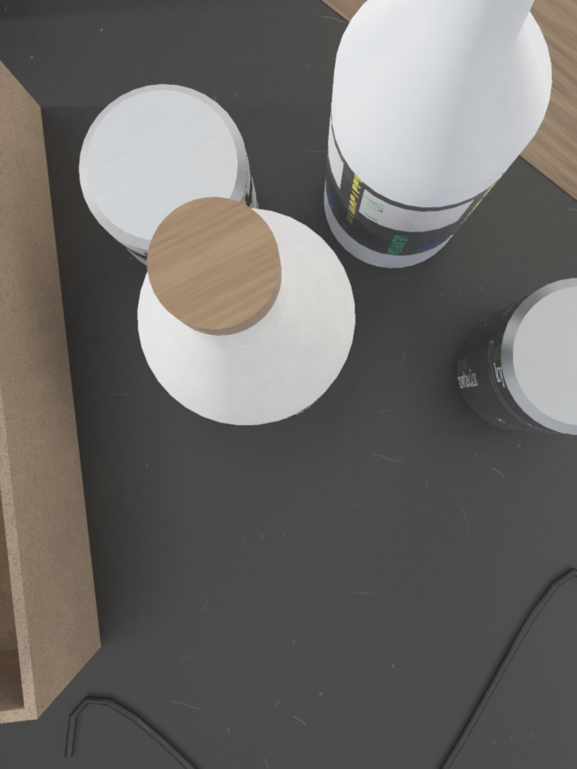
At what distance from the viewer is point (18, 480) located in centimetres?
39.9

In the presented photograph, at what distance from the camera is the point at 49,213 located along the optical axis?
50.9 cm

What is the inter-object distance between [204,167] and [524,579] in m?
0.28

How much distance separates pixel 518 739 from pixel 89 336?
32.0 cm

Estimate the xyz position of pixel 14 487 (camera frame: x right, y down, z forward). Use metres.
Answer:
(-0.116, 0.044, 0.393)

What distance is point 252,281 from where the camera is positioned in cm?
20.8

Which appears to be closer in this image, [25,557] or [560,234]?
[25,557]

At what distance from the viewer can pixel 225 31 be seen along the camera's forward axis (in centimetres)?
51.5

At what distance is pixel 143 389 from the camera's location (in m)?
0.51

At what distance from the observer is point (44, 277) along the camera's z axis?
48.2 centimetres

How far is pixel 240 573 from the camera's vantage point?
506 mm

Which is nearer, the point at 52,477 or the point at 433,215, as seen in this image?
the point at 433,215

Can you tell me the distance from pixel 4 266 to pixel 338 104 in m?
0.18

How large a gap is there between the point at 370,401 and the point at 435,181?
0.662 feet

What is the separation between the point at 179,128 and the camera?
40.3 cm

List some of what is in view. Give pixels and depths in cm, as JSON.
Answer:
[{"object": "bottle", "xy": [233, 301], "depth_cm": 20.8}]

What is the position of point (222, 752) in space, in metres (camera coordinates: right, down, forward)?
(-0.036, 0.200, 0.503)
